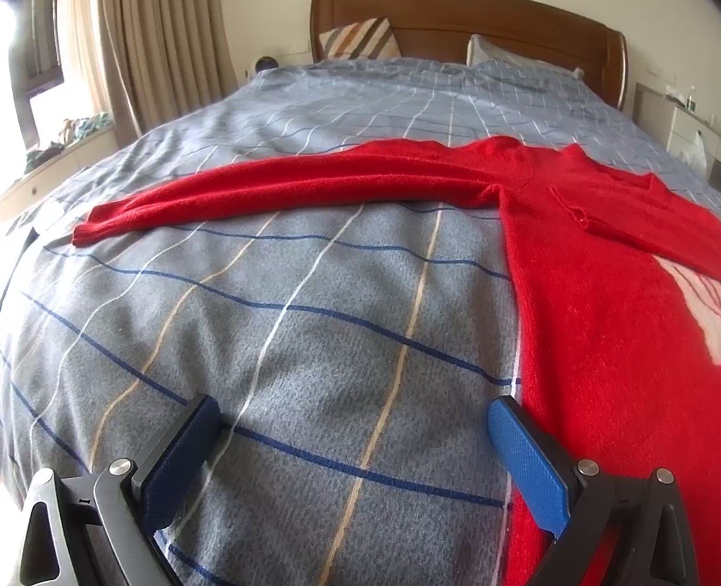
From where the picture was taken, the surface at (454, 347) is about 107 mm away.
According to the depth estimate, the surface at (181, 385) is 99 mm from the camera.
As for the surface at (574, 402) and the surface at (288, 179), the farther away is the surface at (288, 179).
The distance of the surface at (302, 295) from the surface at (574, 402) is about 111 mm.
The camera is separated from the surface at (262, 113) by 452 mm.
